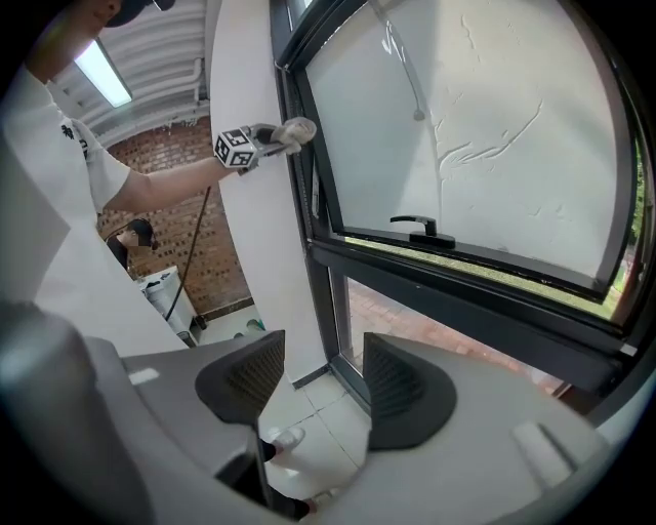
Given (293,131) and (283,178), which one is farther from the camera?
(283,178)

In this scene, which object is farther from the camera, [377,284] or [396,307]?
[396,307]

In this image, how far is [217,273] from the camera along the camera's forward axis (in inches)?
60.17

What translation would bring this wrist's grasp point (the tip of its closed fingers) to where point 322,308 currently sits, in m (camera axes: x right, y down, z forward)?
(-0.005, 0.196, 0.644)

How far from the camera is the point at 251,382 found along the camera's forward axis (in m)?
0.062

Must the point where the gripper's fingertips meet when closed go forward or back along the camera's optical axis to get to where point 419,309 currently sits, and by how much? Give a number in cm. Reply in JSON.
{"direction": "forward", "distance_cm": 16.3}

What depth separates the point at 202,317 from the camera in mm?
1462

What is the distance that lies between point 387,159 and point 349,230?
273 mm

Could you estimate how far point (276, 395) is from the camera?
790mm

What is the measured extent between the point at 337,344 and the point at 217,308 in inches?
60.47

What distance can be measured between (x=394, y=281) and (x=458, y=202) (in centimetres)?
21.8

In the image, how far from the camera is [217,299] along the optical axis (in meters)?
1.580

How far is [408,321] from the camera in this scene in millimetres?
1306

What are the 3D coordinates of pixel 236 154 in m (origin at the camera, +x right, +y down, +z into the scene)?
(-0.202, -0.237, 0.287)

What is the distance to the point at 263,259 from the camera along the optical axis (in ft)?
1.963

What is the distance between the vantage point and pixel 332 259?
49.7 cm

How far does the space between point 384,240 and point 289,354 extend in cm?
77.4

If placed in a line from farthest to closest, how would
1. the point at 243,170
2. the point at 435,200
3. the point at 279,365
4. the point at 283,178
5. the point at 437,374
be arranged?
1. the point at 283,178
2. the point at 243,170
3. the point at 435,200
4. the point at 279,365
5. the point at 437,374

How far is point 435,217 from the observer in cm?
31.0

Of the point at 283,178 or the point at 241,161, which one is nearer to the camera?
the point at 241,161

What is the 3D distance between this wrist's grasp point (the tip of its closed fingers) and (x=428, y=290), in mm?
233

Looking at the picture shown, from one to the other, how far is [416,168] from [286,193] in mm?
449

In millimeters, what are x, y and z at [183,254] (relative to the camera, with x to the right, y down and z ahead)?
(-1493, -35, 1313)

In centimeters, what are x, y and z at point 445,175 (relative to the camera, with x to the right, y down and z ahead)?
(25.2, -17.2, 25.3)

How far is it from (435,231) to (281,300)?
24.84 inches

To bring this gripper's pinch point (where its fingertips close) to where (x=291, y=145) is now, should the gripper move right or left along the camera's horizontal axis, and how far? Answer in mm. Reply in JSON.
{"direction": "left", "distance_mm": 88}

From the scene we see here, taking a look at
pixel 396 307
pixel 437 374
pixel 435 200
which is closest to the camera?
pixel 437 374
